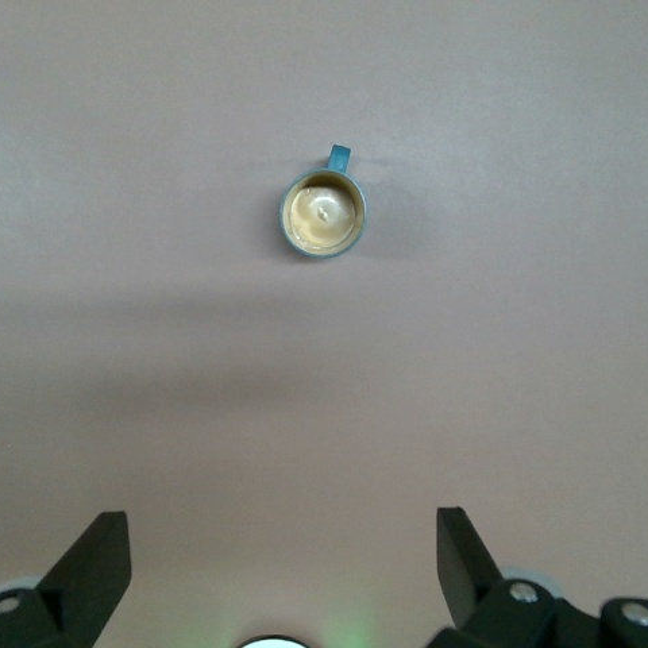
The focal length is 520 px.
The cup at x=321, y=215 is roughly 9.0 cm across.
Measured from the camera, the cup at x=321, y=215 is 57.2 cm away.
